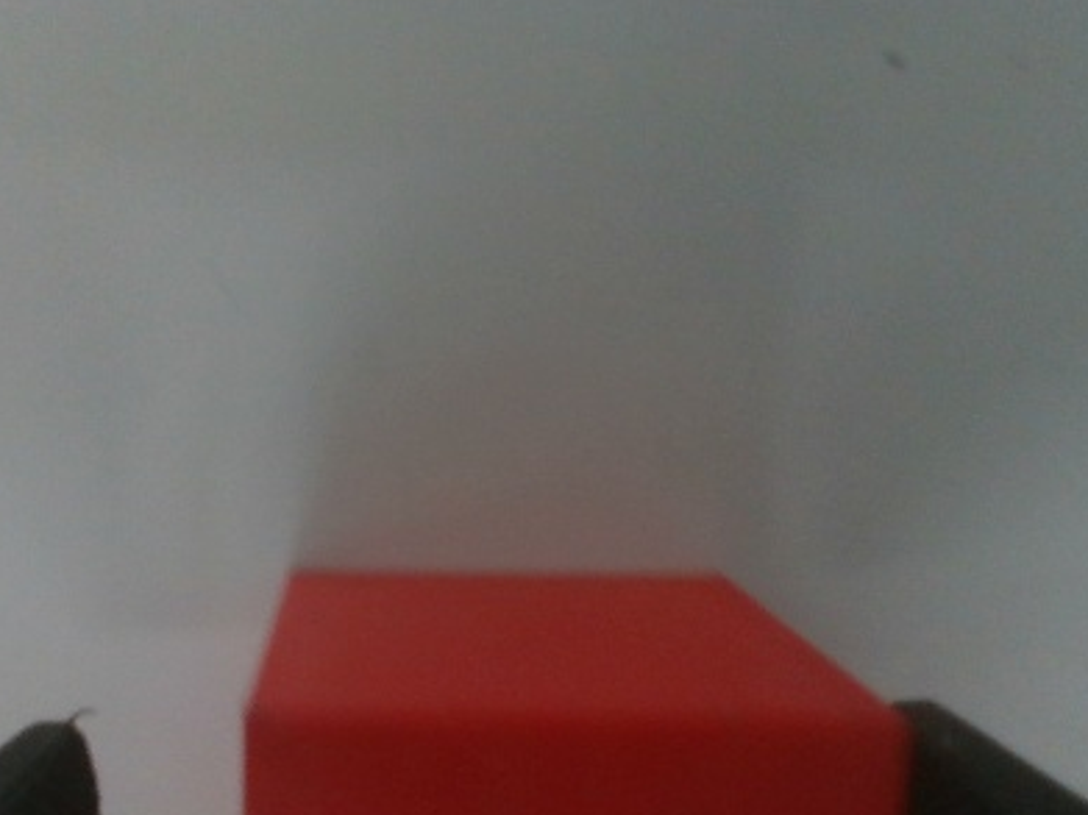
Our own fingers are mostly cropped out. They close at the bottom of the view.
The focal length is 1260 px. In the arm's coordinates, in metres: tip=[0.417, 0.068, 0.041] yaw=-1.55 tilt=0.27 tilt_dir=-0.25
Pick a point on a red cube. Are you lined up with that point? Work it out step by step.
Red cube: pixel (563, 783)
Where the gripper would land: (490, 798)
Error right in the image: about 0.004 m
Error up in the image: about 0.006 m
Image right, in the arm's axes = (cos(yaw), sin(yaw)) = (cos(-1.55), sin(-1.55)) = (0.021, -1.000)
Image up, in the arm's axes = (-sin(yaw), cos(yaw)) = (1.000, 0.021)
Move = error right * image right + error up * image up = 0.004 * (0.021, -1.000) + 0.006 * (1.000, 0.021) = (0.006, -0.004) m
New position = tip + move = (0.417, 0.068) + (0.006, -0.004) = (0.423, 0.064) m
Distance to move = sqrt(0.006^2 + (-0.004)^2) = 0.007 m
Lined up (within 0.02 m)? 0.007 < 0.02, so yes
